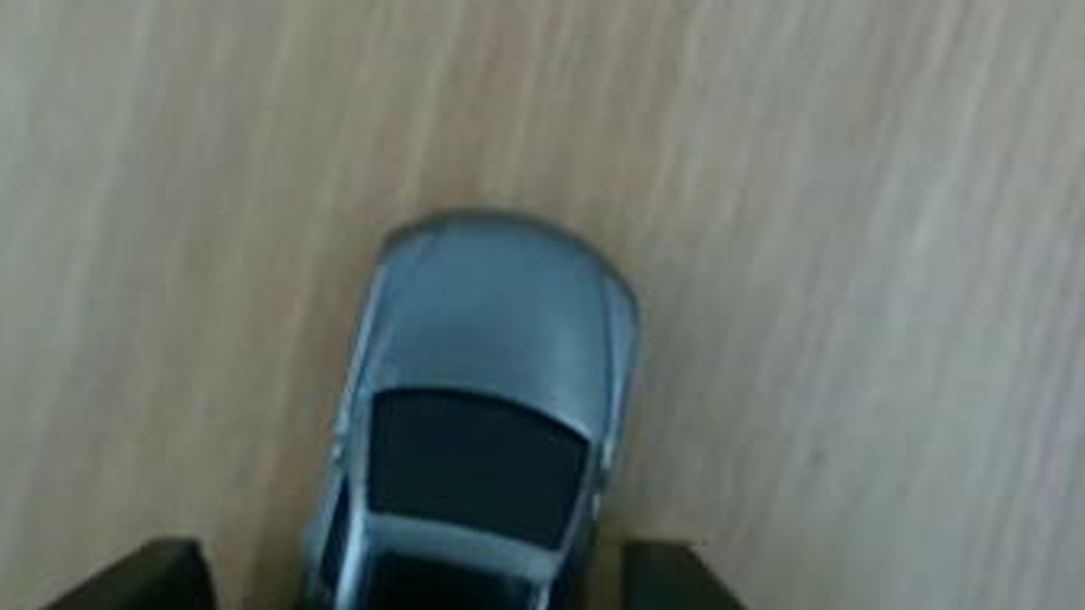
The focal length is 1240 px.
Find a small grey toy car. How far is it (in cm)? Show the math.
Pixel: (457, 531)
Opposite edges: (308, 540), (574, 609)
Apparent size = √((574 − 308)² + (609 − 540)²) = 275 px
True size ≈ 2.4 cm
Depth = focal length × true size / apparent size = 1240 × 2.4 / 275 = 10.8 cm
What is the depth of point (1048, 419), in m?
0.133
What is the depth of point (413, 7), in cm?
12.9
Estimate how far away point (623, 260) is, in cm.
13.0
